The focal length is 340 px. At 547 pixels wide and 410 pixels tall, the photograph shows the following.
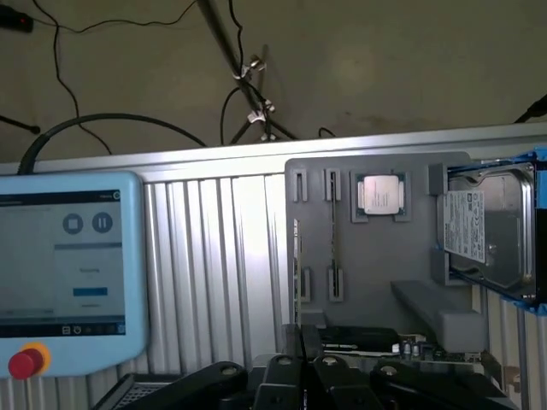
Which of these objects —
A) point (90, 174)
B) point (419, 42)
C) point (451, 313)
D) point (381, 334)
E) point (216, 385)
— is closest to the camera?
point (216, 385)

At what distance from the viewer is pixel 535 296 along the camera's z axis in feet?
0.758

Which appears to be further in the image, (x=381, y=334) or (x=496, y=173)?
(x=381, y=334)

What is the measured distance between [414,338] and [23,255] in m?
0.437

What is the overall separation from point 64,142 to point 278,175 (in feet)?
4.034

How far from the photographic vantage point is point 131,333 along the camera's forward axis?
14.62 inches

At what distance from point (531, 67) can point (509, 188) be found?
1.300 metres

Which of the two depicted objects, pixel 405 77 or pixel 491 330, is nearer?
pixel 491 330

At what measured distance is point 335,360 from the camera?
11.0 cm

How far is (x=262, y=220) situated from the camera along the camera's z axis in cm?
39.6

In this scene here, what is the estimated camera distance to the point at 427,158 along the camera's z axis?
14.83 inches

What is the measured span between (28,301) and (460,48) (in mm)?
1440

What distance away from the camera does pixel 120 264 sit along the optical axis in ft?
1.231

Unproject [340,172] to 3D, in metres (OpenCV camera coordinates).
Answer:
(0.076, -0.042, 0.380)

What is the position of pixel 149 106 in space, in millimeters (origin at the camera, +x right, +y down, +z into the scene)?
(-467, -390, 1272)

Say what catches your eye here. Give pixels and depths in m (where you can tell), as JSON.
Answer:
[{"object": "CPU chip", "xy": [378, 196], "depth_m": 0.368}, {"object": "hard drive", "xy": [484, 226], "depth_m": 0.281}, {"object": "grey parts tray", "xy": [385, 255], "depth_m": 0.383}, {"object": "teach pendant", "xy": [68, 274], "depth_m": 0.380}, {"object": "ribbed metal table", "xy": [223, 248], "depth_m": 0.399}, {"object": "ram", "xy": [296, 255]}]

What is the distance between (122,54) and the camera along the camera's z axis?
50.41 inches

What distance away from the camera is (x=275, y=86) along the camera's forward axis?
4.065 feet
